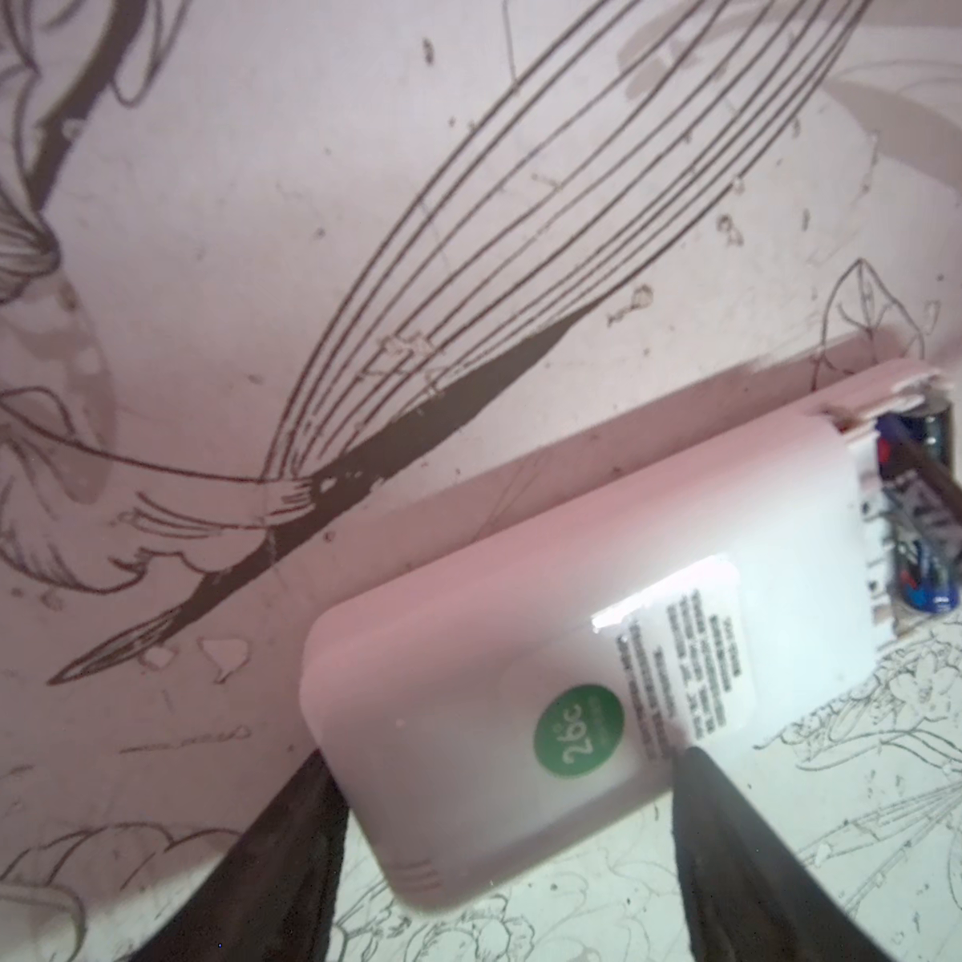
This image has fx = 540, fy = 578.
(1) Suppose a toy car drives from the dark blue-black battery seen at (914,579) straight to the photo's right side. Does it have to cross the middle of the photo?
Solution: no
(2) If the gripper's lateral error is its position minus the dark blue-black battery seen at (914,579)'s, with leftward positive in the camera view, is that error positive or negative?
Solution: positive
